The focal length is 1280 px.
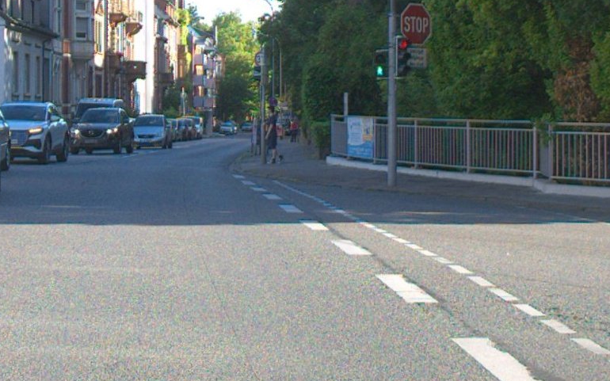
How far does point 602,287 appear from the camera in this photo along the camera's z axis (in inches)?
422

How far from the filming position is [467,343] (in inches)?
320

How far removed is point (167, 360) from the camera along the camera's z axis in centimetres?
741

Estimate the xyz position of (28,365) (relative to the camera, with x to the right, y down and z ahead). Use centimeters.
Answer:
(-155, 94, 719)

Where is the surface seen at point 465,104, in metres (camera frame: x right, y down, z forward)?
(3.75, -1.93, 30.25)

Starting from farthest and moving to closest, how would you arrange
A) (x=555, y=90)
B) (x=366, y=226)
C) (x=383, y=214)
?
(x=555, y=90) > (x=383, y=214) > (x=366, y=226)

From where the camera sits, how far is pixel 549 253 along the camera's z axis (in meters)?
13.3

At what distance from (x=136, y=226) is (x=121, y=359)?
7.77 m

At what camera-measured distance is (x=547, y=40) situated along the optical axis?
2637 centimetres

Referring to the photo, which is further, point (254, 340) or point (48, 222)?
point (48, 222)

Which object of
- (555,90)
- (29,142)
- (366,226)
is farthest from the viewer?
(29,142)

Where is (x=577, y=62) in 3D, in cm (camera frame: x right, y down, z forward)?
(536, -242, 2560)

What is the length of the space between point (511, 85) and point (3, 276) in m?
19.5

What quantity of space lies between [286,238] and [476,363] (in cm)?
674

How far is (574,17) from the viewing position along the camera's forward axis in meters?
25.2

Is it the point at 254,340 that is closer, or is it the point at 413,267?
the point at 254,340

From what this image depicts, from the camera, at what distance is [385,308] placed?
30.9 feet

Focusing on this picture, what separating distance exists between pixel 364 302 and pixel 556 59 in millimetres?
17221

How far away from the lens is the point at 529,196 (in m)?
24.5

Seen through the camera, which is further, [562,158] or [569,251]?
[562,158]

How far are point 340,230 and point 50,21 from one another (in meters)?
60.1

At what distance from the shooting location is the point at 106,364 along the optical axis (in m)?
7.30

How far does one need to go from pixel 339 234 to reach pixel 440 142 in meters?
16.0
